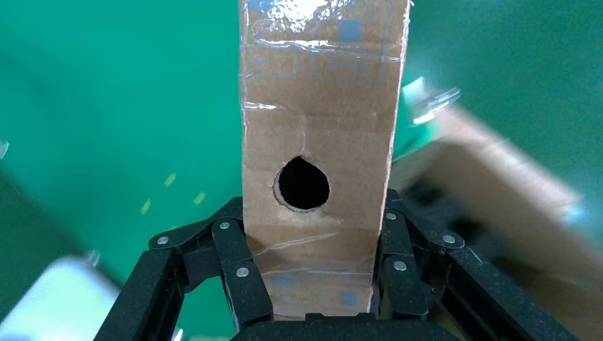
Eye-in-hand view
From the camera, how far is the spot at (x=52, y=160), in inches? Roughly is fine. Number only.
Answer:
20
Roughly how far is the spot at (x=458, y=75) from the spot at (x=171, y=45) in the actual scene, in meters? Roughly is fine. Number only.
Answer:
0.45
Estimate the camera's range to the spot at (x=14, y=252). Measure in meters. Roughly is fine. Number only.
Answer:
0.54
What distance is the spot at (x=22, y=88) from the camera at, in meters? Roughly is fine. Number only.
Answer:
0.52
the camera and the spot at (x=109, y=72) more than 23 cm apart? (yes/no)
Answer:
yes
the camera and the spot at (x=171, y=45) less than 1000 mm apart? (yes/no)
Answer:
yes
